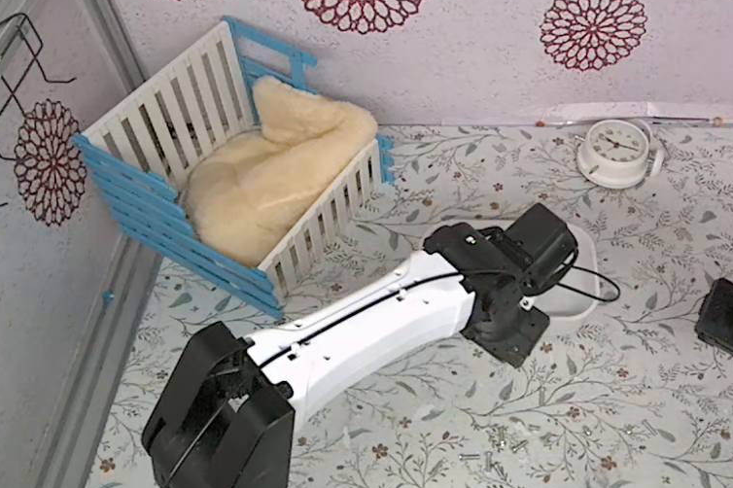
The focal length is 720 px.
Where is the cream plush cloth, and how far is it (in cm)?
(301, 137), 111.8 cm
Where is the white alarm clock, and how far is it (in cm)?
(616, 153), 115.0 cm
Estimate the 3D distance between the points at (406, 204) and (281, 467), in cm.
67.4
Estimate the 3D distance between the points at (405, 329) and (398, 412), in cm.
42.3
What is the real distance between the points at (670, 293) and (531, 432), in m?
0.294
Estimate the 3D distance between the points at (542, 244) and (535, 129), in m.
0.617
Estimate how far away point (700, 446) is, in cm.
89.0
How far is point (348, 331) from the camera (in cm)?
51.5
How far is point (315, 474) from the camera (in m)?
0.872
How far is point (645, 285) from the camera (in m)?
1.041
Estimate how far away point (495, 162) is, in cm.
119.8
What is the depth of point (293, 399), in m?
0.470
